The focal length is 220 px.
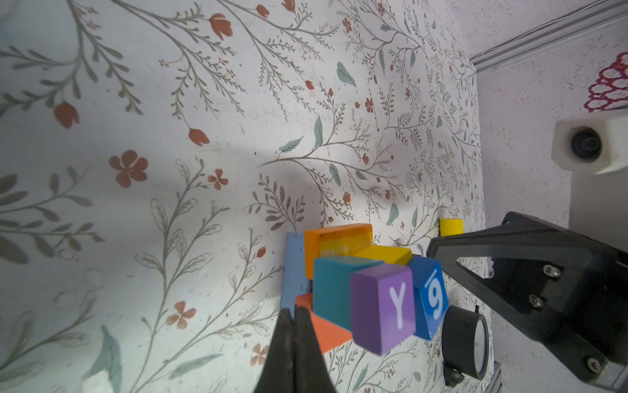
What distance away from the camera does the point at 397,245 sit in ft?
0.904

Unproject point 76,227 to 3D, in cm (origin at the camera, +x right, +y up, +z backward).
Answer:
(-10.0, -1.4, -10.0)

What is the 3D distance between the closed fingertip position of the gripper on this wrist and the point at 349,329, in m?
0.030

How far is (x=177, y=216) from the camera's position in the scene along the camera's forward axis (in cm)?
12.5

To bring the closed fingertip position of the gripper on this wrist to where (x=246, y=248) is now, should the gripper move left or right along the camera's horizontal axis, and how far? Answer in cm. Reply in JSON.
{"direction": "left", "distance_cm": 3.3}

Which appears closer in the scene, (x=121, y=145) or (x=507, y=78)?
(x=121, y=145)

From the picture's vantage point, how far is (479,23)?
0.500 m

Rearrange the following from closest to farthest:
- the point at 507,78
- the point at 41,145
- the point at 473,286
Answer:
the point at 41,145 → the point at 473,286 → the point at 507,78

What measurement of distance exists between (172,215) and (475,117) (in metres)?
0.686

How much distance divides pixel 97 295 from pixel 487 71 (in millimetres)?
867

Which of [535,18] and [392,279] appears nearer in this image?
[392,279]

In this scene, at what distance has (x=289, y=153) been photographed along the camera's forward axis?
17.7cm

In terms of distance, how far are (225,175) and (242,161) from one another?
0.049 ft

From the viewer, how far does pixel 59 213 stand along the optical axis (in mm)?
97

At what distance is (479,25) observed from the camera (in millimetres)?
502

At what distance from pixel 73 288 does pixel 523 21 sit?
834mm

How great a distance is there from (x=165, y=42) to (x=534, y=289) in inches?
10.72

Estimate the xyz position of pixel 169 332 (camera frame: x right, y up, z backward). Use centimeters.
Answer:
(-6.9, -7.0, -12.0)

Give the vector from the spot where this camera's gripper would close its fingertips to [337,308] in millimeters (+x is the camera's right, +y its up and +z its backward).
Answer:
(22, -3, -17)

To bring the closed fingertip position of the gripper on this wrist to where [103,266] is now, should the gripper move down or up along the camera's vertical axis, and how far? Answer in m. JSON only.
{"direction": "up", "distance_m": 0.019}

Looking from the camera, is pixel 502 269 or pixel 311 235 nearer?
pixel 311 235

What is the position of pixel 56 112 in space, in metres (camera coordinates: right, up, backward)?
(-0.107, 0.035, -0.098)

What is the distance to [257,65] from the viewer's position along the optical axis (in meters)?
0.164

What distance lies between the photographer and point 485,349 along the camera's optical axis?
358 millimetres

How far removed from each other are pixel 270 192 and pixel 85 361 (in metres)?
0.123

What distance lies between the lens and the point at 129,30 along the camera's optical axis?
0.381 ft

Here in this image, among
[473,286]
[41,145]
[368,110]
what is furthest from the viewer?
[368,110]
